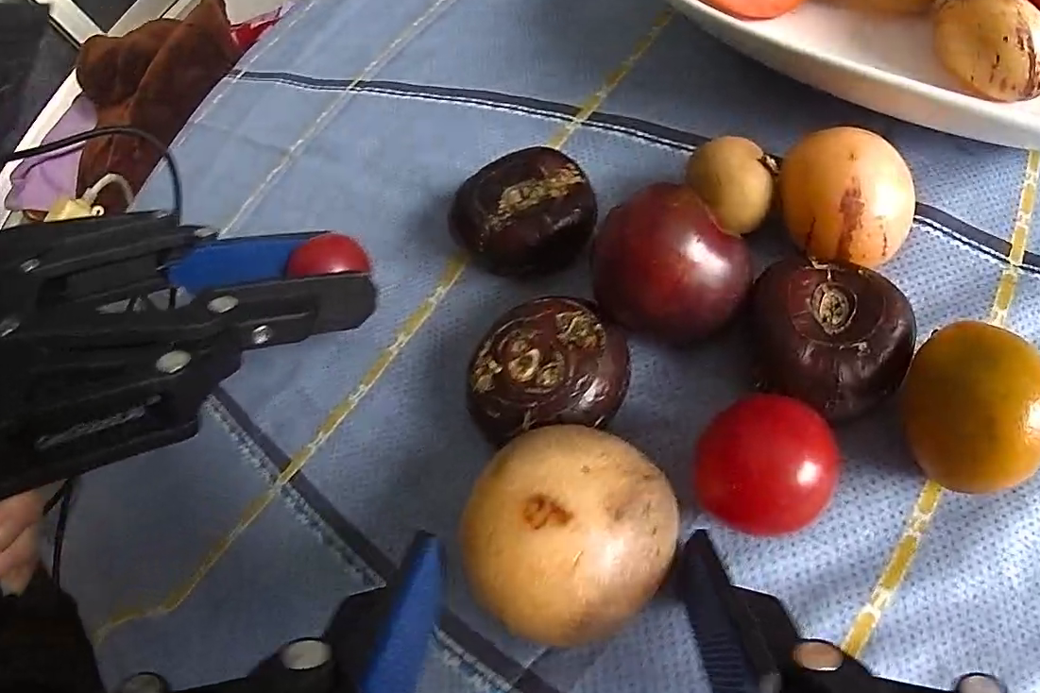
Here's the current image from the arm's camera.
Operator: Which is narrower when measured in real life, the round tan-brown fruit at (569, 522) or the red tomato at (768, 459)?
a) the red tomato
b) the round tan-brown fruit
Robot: a) the red tomato
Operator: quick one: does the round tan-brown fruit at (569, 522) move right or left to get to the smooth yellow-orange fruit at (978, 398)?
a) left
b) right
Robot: b) right
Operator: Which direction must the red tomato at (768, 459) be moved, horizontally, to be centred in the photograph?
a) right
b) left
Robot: b) left
